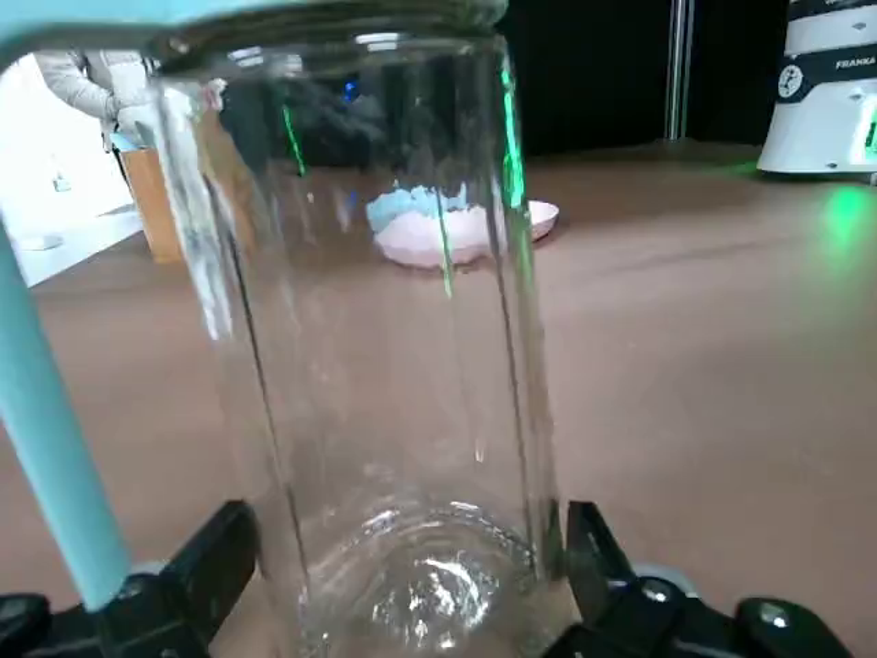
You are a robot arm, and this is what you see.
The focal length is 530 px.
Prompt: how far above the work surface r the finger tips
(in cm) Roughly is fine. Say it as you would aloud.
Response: Three centimetres.

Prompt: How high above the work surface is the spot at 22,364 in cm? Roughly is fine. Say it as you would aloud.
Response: Eleven centimetres.

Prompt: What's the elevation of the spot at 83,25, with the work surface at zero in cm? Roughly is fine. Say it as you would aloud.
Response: Sixteen centimetres.

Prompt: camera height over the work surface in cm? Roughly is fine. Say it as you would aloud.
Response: Fourteen centimetres.

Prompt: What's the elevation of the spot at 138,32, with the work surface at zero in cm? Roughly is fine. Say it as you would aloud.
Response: Sixteen centimetres.

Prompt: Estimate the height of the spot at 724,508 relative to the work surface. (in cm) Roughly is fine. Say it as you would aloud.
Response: Zero centimetres.

